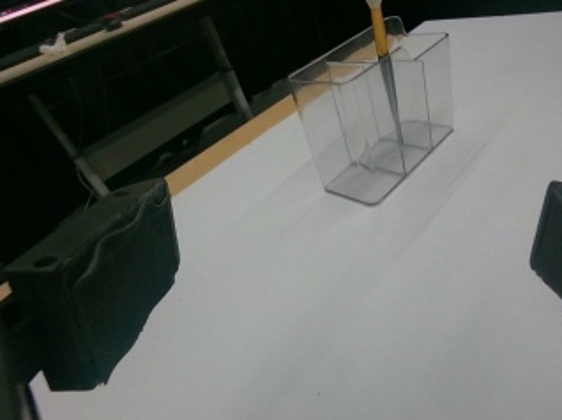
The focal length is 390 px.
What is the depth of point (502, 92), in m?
0.39
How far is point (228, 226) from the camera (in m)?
0.33
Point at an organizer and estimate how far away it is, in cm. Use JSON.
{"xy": [386, 113], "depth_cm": 27.4}
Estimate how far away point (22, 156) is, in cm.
131.5
